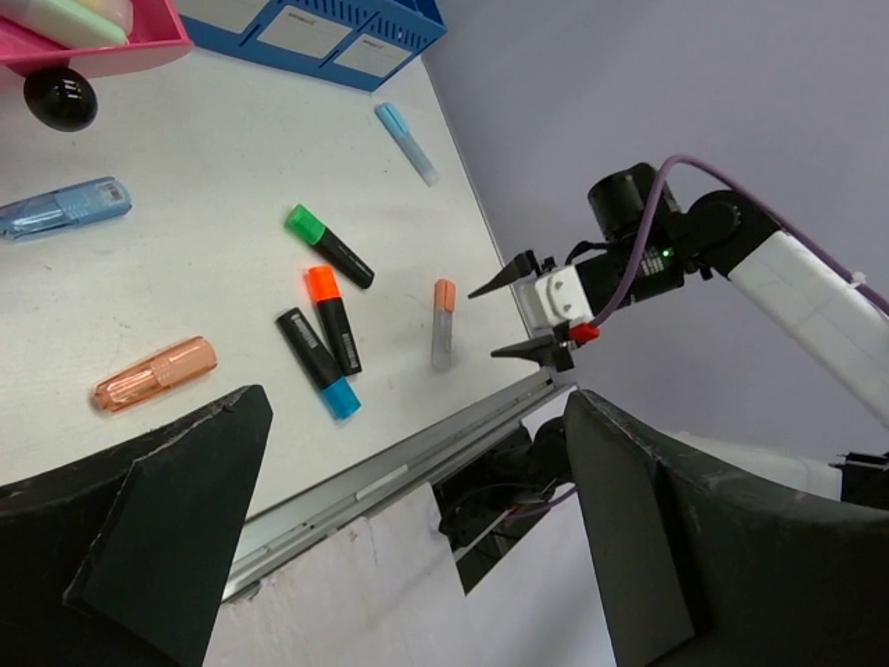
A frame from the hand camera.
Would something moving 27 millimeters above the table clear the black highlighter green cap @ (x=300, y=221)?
Yes.
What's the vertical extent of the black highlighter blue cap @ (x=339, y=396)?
Approx. 16 millimeters.
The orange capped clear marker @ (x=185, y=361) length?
Approx. 84 millimeters.
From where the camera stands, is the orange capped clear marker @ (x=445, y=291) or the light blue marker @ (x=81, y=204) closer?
The light blue marker.
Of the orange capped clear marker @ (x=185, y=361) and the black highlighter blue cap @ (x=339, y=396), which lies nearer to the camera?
The orange capped clear marker.
